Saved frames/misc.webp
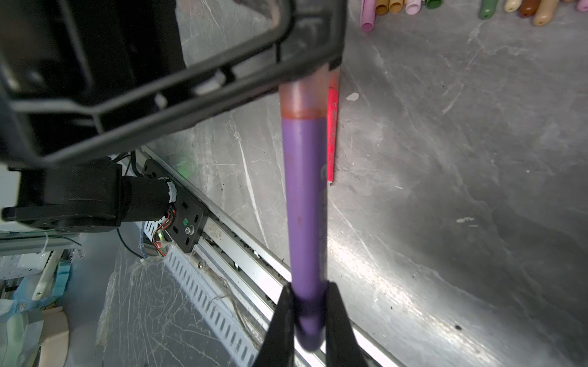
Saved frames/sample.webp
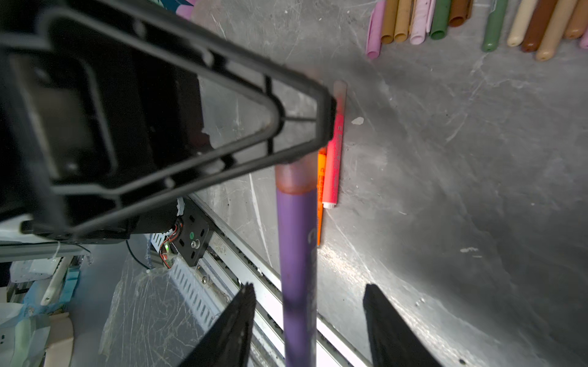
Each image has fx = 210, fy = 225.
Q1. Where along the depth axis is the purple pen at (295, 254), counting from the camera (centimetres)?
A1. From where the picture was taken, the purple pen at (295, 254) is about 7.7 centimetres away.

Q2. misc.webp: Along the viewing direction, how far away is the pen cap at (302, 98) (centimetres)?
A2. The image puts the pen cap at (302, 98) at a depth of 6.1 centimetres.

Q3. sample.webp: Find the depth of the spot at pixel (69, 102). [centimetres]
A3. The spot at pixel (69, 102) is at a depth of 5.4 centimetres.

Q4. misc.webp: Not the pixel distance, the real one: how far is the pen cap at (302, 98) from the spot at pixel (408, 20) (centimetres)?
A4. The distance of the pen cap at (302, 98) from the spot at pixel (408, 20) is about 21.5 centimetres.

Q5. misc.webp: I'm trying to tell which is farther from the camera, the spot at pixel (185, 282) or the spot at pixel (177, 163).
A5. Comparing the spot at pixel (177, 163) and the spot at pixel (185, 282), the more distant object is the spot at pixel (177, 163).

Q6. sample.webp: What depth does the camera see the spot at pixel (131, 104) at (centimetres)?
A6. The spot at pixel (131, 104) sits 6.2 centimetres from the camera.

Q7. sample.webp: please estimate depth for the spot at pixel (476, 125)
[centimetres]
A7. The distance between the lens and the spot at pixel (476, 125) is 17.4 centimetres.

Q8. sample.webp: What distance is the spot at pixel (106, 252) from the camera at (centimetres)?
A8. From the lens, the spot at pixel (106, 252) is about 46.5 centimetres away.

